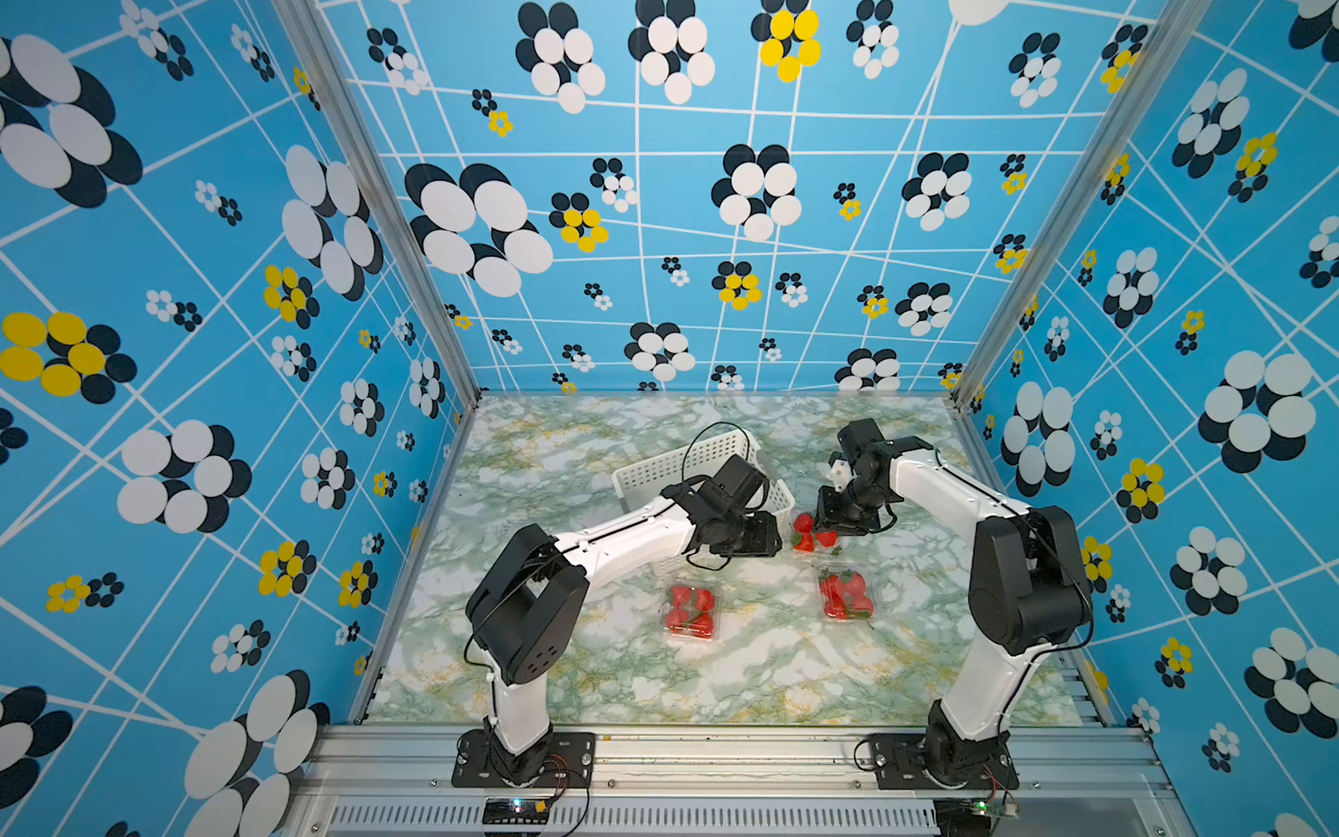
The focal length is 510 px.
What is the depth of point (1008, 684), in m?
0.562
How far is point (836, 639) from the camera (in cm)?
86.9
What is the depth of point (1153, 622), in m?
0.746
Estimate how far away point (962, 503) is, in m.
0.569
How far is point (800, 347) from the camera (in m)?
1.178
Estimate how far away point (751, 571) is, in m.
0.947
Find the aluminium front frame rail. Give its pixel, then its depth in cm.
(1139, 779), 73.9 cm
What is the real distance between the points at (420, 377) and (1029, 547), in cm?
107.9
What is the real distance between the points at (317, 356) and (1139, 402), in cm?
123.7
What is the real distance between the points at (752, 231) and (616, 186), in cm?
26.0
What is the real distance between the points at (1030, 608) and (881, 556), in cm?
46.5
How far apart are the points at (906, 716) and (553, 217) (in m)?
1.027
